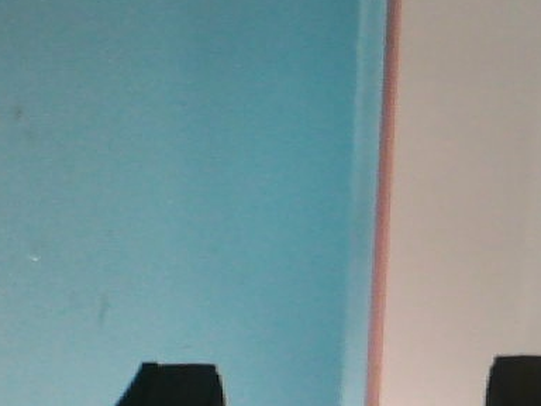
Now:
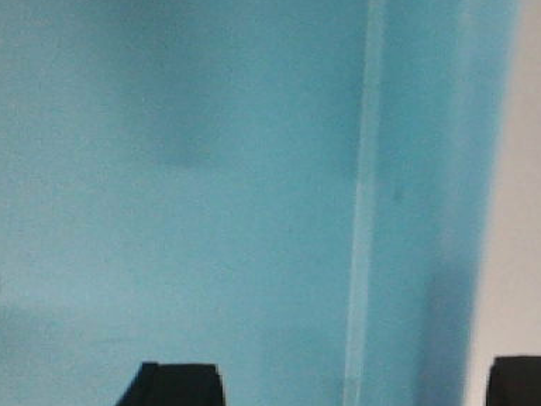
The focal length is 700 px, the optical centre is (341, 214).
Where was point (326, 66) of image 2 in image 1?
[345, 156]
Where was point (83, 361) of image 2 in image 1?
hidden
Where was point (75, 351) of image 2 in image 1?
hidden
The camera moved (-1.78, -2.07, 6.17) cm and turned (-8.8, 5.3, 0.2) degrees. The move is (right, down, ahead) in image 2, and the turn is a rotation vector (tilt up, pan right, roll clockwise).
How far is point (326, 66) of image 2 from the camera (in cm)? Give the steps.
In image 1: (345, 156)
Lens distortion: small
With the camera's turn undone = (345, 156) rotated by (8.8, -5.3, -0.2) degrees = (279, 45)
Disparity in x = 279 - 326 = -47 px
Pixels from centre = 279 - 341 = -62 px
Depth = (focal length × move right - pixels from centre × move ahead) / disparity = (700 × (-1.78) - (-62) × 6.17) / (-47) = (-1246 - (-382.54)) / (-47) = -863.46 / (-47) = 18.4 cm
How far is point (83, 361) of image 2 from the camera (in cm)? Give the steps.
In image 1: hidden, so can't triangulate
Estimated depth ≈ 20.6 cm
